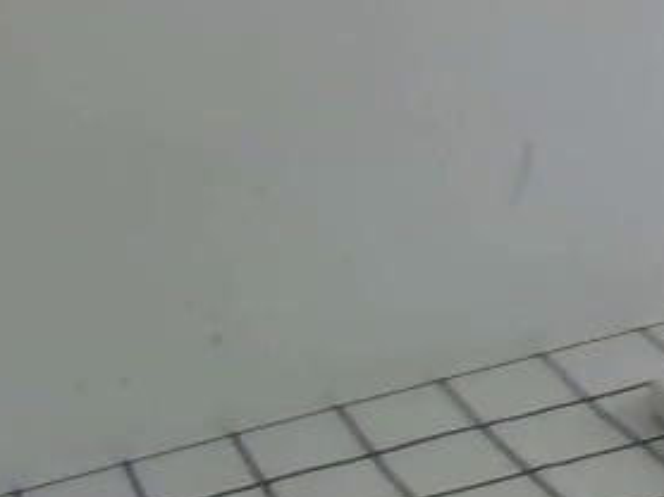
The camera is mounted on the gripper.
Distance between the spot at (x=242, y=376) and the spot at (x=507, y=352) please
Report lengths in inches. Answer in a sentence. distance from the spot at (x=242, y=376) to the spot at (x=507, y=352) is roughly 5.1 inches
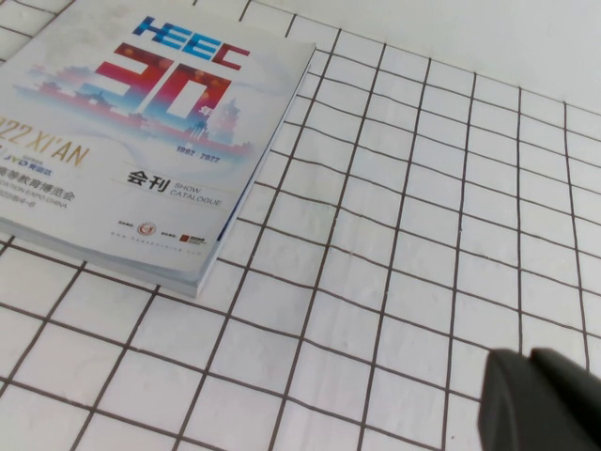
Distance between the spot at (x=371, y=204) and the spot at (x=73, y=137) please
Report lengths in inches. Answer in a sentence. distance from the spot at (x=371, y=204) to the spot at (x=73, y=137) is roughly 8.6 inches
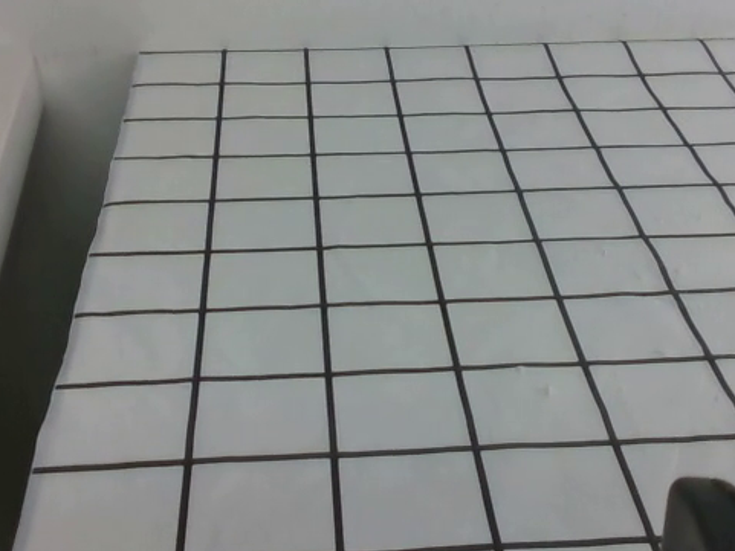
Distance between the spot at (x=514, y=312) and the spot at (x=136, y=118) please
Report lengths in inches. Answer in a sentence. distance from the spot at (x=514, y=312) to the spot at (x=136, y=118) is roughly 9.4 inches
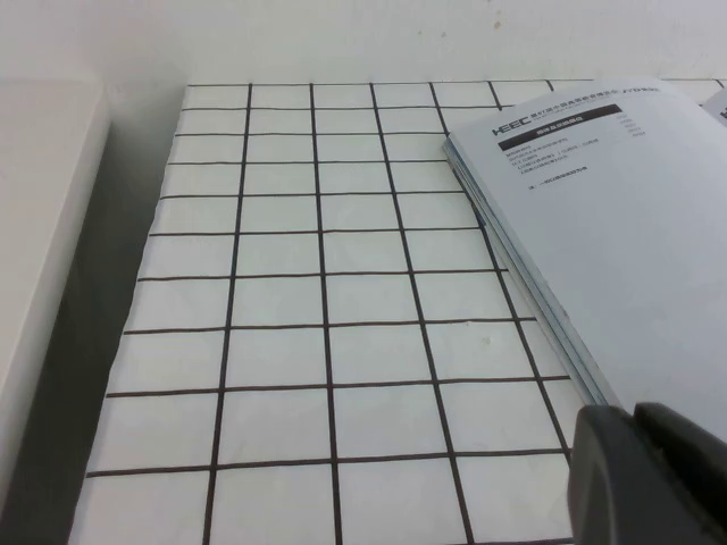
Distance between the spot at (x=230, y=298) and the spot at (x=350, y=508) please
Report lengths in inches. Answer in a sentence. distance from the spot at (x=230, y=298) to the spot at (x=350, y=508) is roughly 5.5 inches
